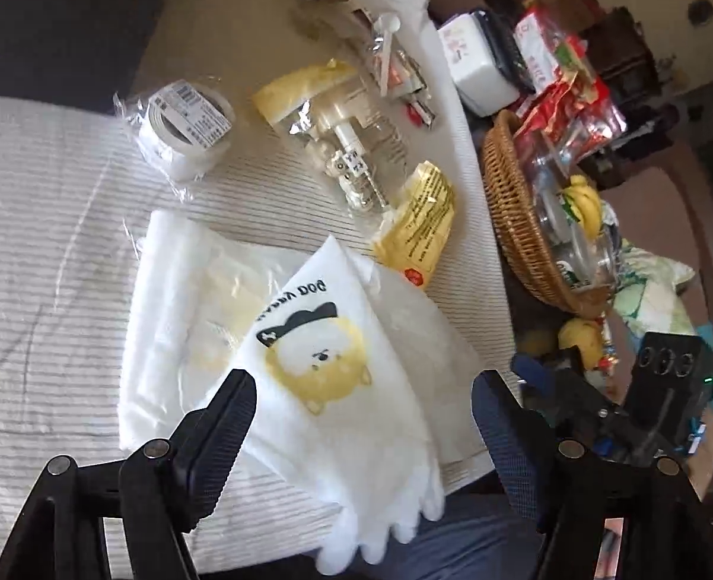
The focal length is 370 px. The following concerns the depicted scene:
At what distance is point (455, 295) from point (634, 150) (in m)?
2.844

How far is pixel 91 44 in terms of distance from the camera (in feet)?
0.380

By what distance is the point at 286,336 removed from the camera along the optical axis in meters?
0.168

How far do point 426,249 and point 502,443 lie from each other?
0.730 feet

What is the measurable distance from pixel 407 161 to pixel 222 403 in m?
0.262

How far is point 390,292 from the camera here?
198 millimetres

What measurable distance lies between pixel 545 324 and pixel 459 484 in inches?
12.21

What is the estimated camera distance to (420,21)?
20.04 inches

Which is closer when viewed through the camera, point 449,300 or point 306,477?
point 306,477

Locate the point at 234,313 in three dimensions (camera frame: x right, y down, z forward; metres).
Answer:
(-0.070, 0.014, 0.201)

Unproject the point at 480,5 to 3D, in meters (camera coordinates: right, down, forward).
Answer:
(0.508, -1.164, 1.106)

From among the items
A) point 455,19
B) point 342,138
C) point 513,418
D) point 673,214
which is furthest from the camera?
point 673,214

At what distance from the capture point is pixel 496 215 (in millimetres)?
436

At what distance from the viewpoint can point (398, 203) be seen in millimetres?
288

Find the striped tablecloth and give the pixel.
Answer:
(10, 253)

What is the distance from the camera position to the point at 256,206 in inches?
9.04

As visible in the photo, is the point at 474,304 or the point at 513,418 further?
the point at 474,304

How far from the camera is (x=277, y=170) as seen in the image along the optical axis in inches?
9.76
